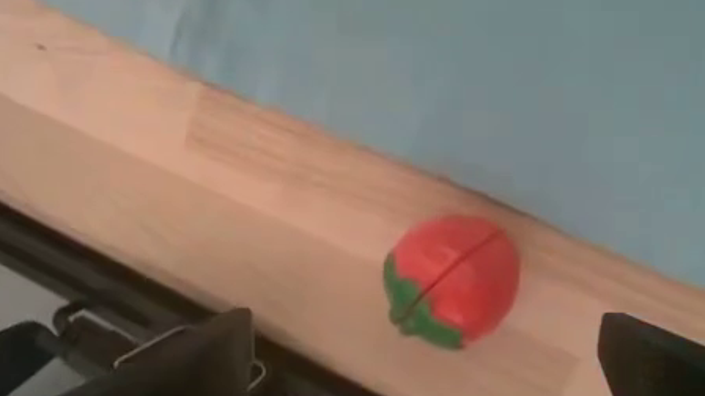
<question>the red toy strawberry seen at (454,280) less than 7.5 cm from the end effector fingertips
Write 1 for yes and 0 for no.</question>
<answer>1</answer>
